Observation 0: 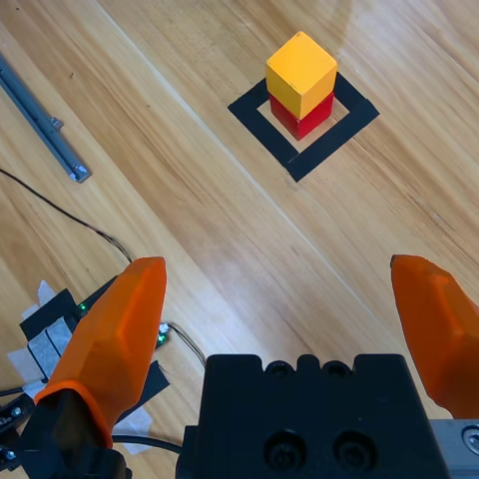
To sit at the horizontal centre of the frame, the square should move left.
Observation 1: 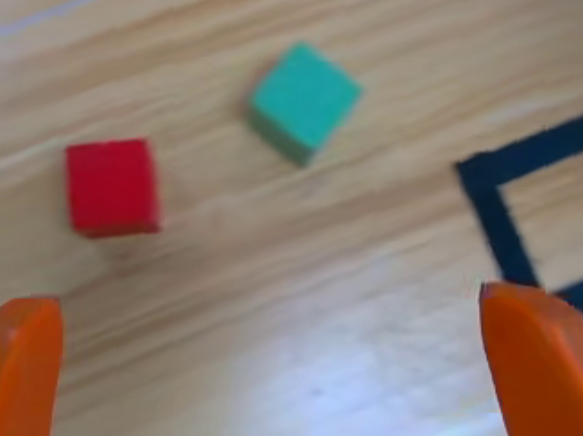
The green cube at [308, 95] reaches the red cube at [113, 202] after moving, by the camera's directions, 9.1 centimeters to the left, 5.2 centimeters down and 0.9 centimeters back.
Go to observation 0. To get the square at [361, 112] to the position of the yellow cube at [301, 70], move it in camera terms 6.4 centimeters to the left, 0.6 centimeters up and 7.4 centimeters back.
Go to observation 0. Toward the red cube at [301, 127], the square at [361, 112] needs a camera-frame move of 5.9 centimeters to the left, 2.1 centimeters down and 2.2 centimeters back.
